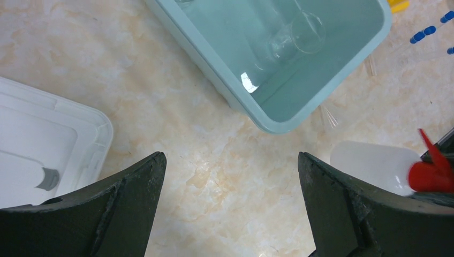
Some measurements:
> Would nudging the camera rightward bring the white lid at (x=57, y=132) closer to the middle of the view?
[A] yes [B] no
B
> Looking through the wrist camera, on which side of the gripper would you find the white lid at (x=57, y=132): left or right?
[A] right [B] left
B
